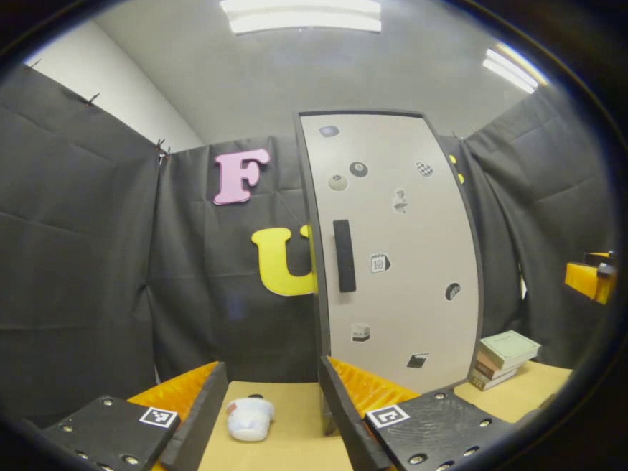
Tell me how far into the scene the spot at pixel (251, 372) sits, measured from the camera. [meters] 0.79
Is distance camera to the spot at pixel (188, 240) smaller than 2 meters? Yes.
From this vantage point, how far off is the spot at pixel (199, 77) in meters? 1.54
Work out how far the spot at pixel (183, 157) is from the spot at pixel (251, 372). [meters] 1.35
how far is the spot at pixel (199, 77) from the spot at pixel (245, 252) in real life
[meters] 2.12
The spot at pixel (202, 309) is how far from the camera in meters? 0.85
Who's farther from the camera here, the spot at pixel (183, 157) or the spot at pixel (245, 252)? spot at pixel (183, 157)
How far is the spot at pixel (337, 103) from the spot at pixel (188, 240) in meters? 2.25
